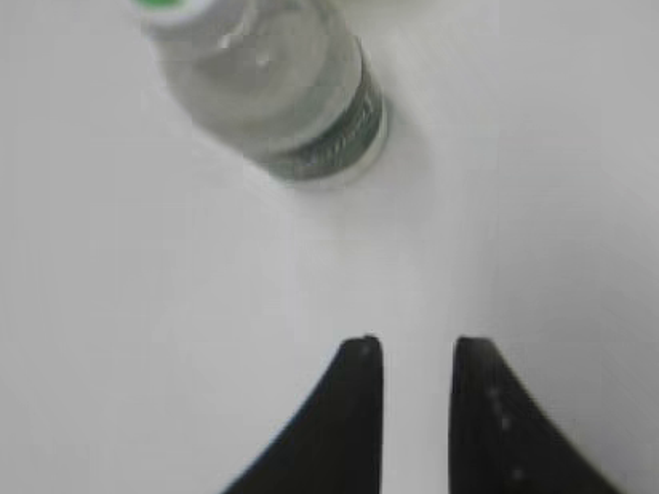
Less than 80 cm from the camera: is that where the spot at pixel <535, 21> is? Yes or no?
yes
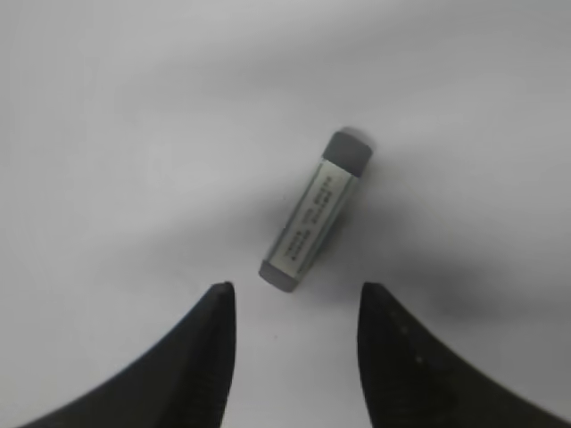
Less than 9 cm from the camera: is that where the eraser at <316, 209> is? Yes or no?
no
